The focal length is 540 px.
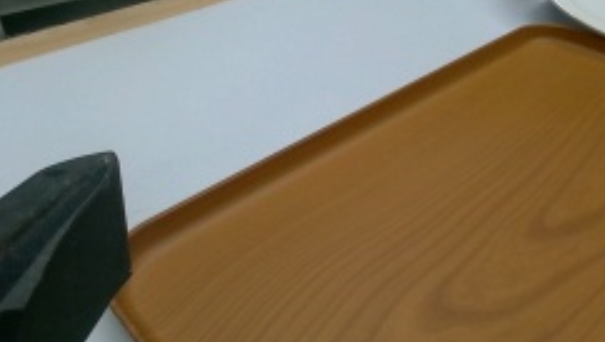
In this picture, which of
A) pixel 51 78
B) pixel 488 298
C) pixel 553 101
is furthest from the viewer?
pixel 51 78

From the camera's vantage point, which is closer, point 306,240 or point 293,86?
point 306,240

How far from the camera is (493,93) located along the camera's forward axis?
0.352 meters

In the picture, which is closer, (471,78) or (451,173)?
(451,173)

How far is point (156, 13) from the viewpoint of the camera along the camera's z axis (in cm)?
52.4

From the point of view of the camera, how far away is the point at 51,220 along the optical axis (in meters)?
0.069

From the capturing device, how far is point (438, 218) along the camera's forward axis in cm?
26.3

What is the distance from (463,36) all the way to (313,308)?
0.293 meters

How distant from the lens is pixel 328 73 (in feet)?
1.264

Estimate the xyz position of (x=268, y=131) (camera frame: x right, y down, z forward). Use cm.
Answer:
(-2.0, -2.4, 33.0)

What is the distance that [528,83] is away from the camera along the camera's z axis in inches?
14.19

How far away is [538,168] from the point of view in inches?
11.48

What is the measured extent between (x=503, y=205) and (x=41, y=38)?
0.421 m

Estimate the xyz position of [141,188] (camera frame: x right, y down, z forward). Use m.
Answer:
(-0.084, 0.009, 0.291)

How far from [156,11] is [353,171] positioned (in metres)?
0.330

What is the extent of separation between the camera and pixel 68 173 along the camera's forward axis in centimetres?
7.9

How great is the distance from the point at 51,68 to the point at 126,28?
0.372ft

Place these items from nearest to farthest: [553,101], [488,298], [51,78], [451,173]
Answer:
[488,298], [451,173], [553,101], [51,78]

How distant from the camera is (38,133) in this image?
0.334 metres

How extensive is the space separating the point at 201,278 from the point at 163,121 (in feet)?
0.445

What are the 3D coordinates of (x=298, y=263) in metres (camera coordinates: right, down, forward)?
(-0.001, 0.041, 0.245)

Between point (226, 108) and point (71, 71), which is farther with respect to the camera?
point (71, 71)

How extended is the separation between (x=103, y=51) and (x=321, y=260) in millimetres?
275
